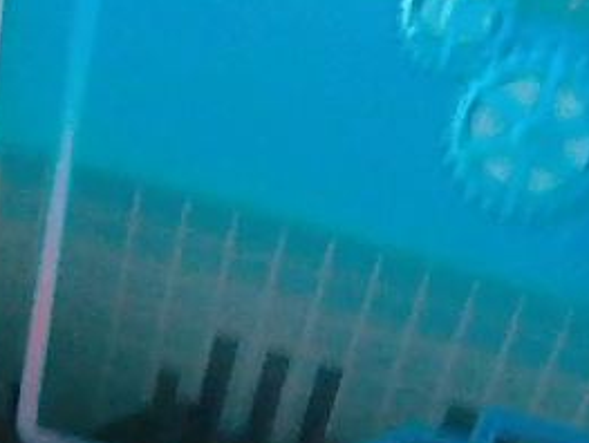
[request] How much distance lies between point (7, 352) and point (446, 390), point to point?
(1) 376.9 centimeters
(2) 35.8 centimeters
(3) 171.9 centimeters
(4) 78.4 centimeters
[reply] 2
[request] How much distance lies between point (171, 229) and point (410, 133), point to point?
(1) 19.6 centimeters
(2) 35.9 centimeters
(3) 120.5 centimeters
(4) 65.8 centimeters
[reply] 1
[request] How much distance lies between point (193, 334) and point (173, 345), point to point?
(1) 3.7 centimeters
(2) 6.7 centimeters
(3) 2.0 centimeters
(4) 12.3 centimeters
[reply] 3
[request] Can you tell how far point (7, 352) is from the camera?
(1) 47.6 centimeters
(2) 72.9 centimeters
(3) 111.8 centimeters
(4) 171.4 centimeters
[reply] 2
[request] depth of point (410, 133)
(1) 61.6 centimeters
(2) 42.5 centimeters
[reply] 1
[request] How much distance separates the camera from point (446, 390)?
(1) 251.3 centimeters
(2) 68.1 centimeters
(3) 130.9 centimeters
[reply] 2
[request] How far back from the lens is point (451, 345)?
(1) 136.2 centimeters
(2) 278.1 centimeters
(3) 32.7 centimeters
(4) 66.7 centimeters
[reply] 4
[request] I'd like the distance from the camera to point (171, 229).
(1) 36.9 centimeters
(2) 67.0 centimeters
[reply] 2
